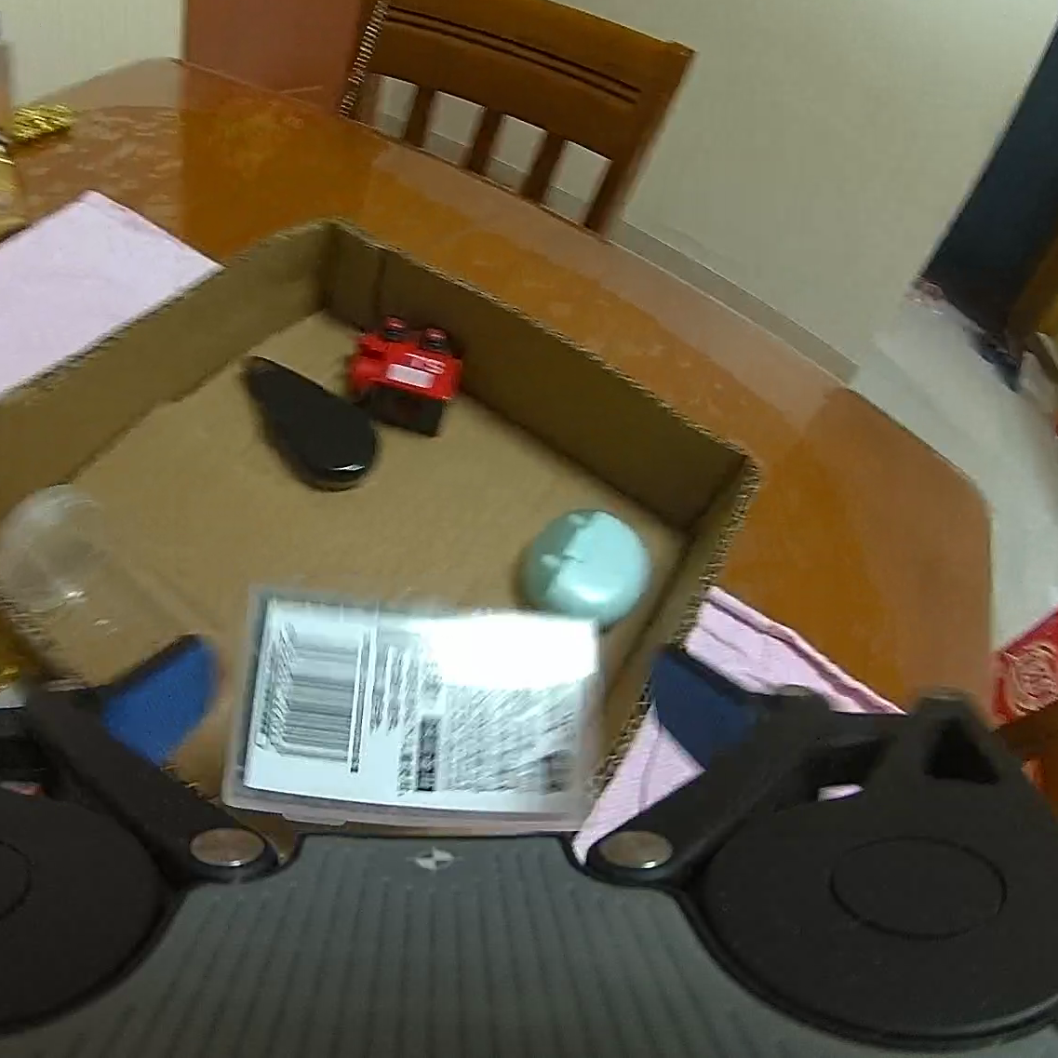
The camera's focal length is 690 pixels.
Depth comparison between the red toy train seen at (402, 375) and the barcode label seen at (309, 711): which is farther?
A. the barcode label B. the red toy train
B

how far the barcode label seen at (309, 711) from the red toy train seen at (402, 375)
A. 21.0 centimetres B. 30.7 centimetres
A

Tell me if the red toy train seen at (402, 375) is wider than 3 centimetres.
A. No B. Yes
B

